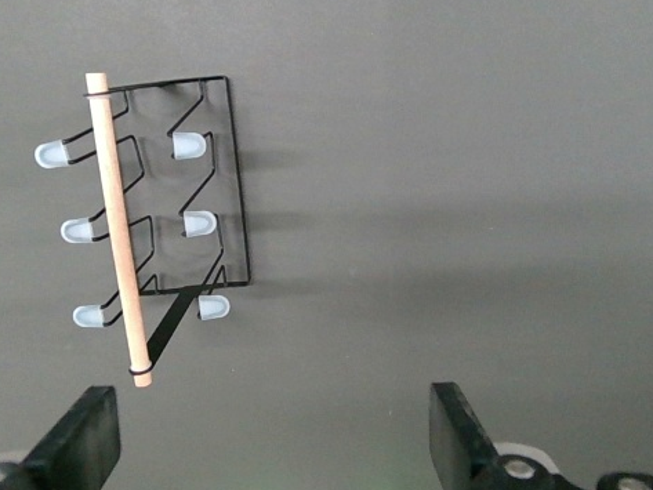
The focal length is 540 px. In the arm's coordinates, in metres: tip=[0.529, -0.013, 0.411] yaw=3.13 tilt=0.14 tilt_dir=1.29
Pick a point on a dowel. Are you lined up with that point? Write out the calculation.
Dowel: at (98, 86)
Spot straight below the gripper: (314, 187)
Offset right in the picture ≈ -0.143 m
Offset up in the picture ≈ 0.106 m
Picture right, in the arm's axes = (cos(yaw), sin(yaw)) = (cos(3.13), sin(3.13)) = (-1.000, 0.012)
Picture up, in the arm's axes = (-sin(yaw), cos(yaw)) = (-0.012, -1.000)
Move = offset right × picture right + offset up × picture up = -0.143 × (-1.000, 0.012) + 0.106 × (-0.012, -1.000) = (0.142, -0.108) m
Target = tip + move = (0.529, -0.013) + (0.142, -0.108) = (0.671, -0.121) m
Distance to move = √(0.142² + (-0.108)²) = 0.178 m
Lined up (within 0.02 m)? 0.178 ≥ 0.02, so no
